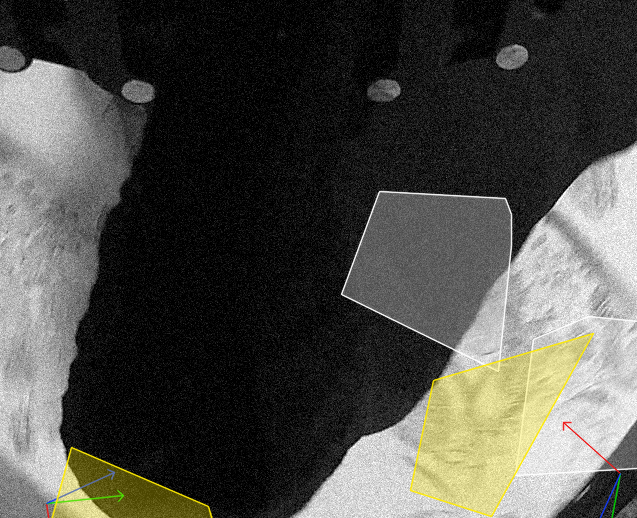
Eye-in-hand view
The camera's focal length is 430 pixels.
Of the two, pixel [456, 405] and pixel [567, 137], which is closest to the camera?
Pixel [567, 137]
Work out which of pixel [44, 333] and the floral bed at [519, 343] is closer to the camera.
Pixel [44, 333]
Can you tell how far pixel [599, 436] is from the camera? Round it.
Approximately 11 in
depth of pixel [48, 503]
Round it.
Approximately 9 in
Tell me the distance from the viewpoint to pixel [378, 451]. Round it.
Approximately 10 in
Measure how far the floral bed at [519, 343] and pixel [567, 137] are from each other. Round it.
Approximately 5 in
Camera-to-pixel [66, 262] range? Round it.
Approximately 8 in
